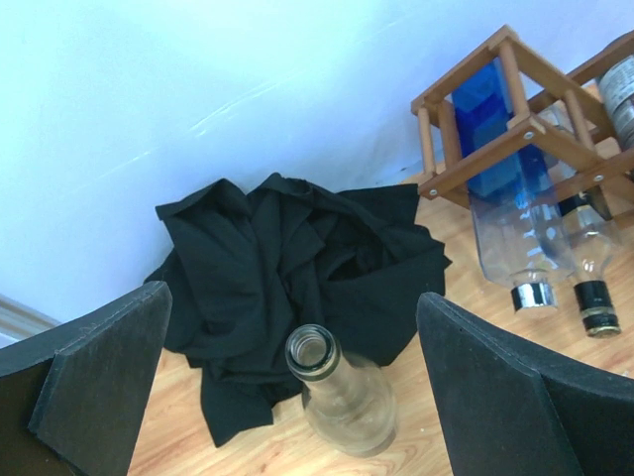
> Pixel 592,380 and pixel 135,348: distance? I need it in centimetres. Leave out the unit.
10.7
> between pixel 135,348 and pixel 48,92 which is further from camera
pixel 48,92
> Pixel 241,257 is how far from pixel 572,408? I need it in centimetres. Leave out the unit.
41.7
> Is it the case that pixel 562,34 is closer to the camera than pixel 77,188? True or false?
False
